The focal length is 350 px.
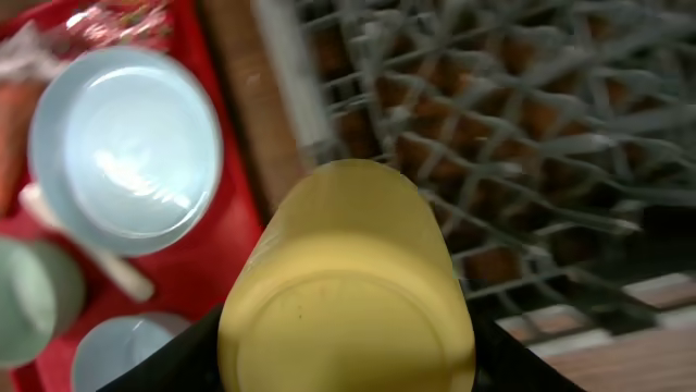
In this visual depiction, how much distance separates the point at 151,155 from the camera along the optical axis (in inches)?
13.01

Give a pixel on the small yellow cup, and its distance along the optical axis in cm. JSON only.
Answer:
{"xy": [348, 284], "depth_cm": 7.0}

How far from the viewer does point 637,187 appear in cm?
26.7

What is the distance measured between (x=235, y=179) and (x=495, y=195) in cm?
22.8

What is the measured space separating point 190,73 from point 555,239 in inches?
13.53

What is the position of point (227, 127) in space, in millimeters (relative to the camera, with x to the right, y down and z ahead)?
(-104, -60, 313)

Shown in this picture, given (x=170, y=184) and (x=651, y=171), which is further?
(x=170, y=184)

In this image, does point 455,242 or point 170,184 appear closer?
point 455,242

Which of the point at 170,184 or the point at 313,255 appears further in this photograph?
the point at 170,184

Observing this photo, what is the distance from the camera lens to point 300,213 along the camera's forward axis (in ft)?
0.308

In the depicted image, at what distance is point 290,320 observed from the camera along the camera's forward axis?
0.237 feet

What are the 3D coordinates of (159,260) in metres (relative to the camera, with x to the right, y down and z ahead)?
(-0.180, 0.063, 0.340)

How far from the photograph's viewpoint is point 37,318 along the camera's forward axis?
0.359 meters

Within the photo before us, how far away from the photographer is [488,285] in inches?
11.55

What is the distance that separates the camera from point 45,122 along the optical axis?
1.058 ft

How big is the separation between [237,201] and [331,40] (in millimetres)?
166

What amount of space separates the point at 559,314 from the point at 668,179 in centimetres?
14.4

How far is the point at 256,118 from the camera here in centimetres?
32.0
